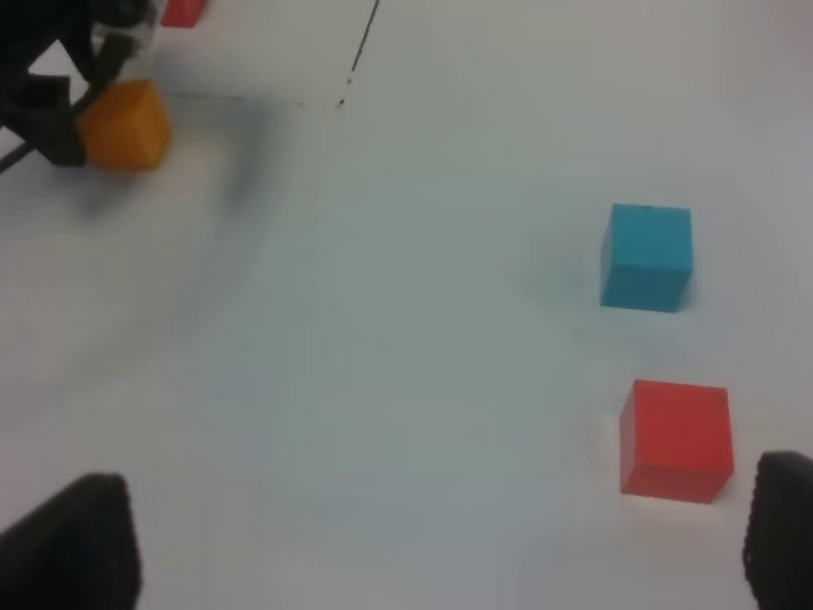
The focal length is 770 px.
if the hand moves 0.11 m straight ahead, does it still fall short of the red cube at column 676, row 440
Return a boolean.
true
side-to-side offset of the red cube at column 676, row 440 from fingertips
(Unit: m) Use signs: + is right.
0.119
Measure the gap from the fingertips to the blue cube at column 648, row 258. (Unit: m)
0.305
